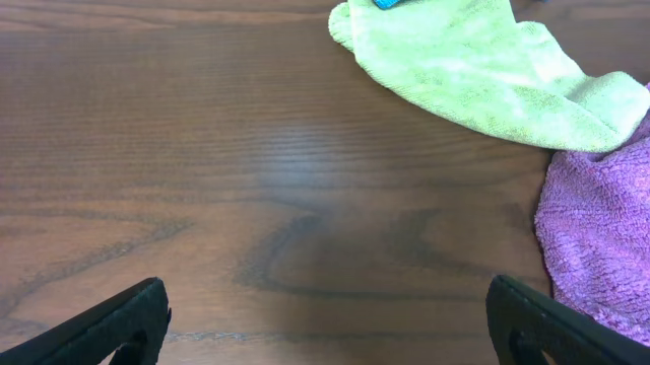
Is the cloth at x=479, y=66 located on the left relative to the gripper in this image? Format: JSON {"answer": false}
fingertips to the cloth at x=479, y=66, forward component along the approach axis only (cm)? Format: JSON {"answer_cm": 18.3}
